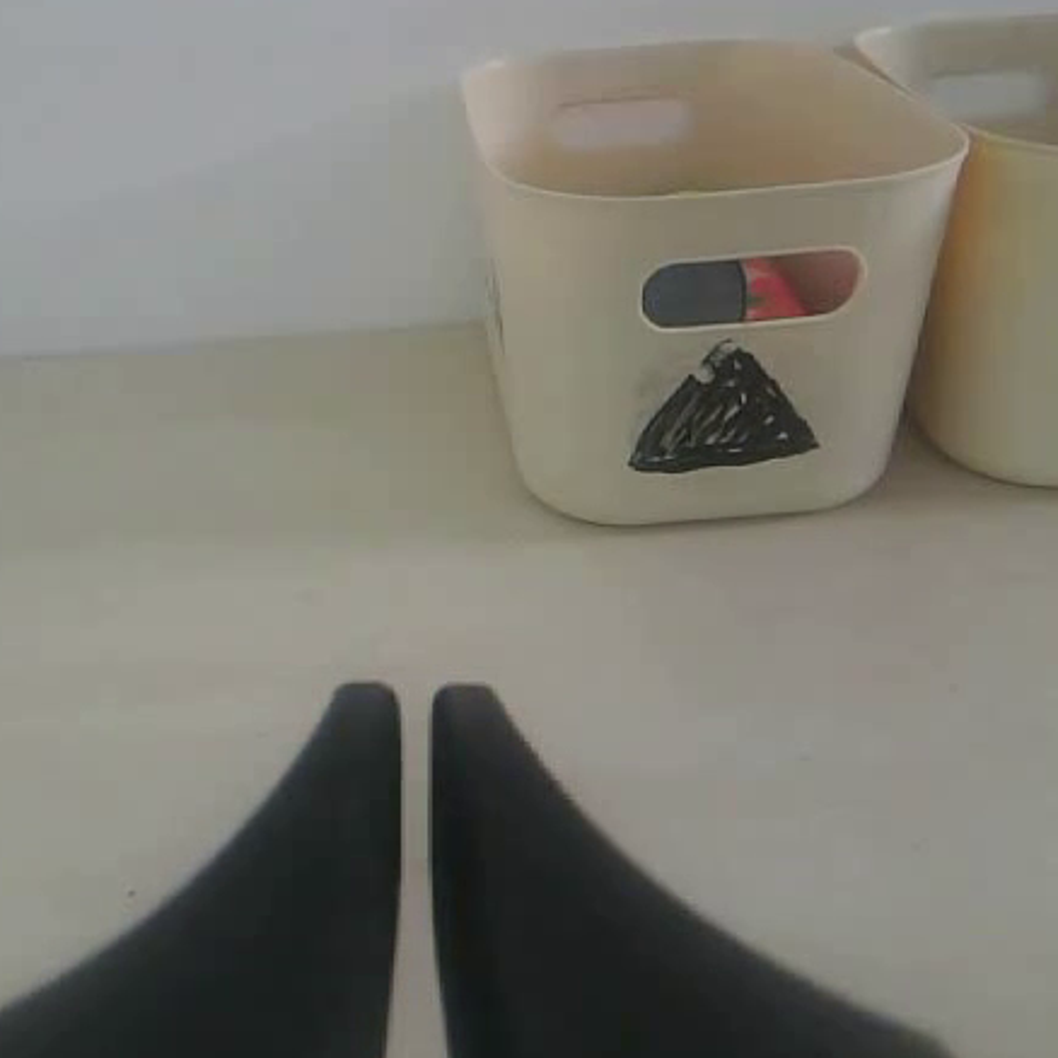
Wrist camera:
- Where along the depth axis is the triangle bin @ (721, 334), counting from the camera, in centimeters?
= 41.6
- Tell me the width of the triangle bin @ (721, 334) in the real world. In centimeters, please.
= 15.8
